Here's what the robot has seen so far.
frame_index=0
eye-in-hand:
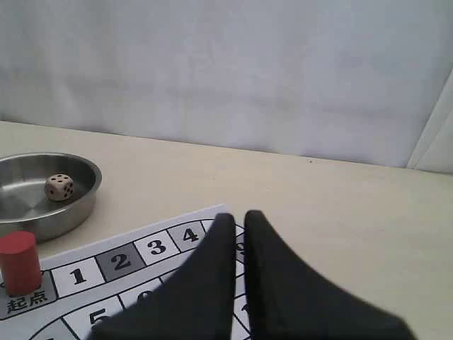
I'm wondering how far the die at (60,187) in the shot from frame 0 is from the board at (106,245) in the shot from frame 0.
120 mm.
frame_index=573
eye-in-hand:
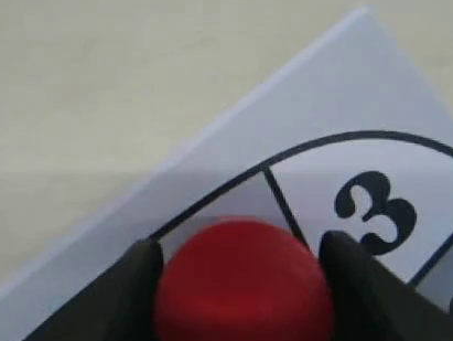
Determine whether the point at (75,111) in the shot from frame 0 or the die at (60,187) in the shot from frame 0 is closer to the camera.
The die at (60,187) in the shot from frame 0.
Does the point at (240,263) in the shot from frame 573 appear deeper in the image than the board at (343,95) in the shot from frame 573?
No.
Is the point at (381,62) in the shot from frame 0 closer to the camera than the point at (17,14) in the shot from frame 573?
No.
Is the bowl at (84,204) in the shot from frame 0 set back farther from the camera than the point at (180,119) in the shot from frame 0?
No.
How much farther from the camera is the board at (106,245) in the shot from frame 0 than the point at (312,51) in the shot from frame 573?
276 mm.
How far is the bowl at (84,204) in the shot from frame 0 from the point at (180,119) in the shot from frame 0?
312 mm.
